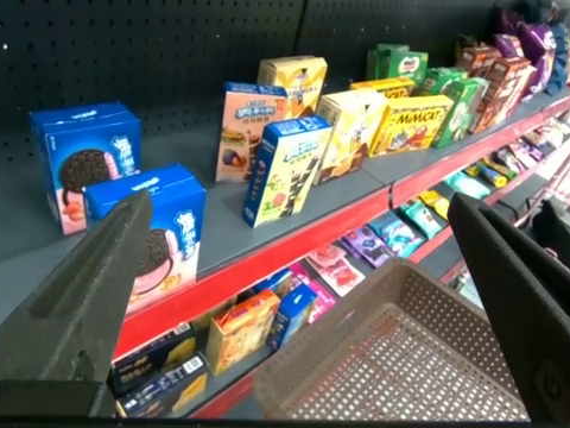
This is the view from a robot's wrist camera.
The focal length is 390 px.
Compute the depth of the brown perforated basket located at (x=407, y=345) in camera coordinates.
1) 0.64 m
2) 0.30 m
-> 1) 0.64 m
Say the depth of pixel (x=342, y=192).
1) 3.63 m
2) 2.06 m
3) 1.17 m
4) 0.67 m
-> 4) 0.67 m
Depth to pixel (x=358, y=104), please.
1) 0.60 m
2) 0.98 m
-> 1) 0.60 m
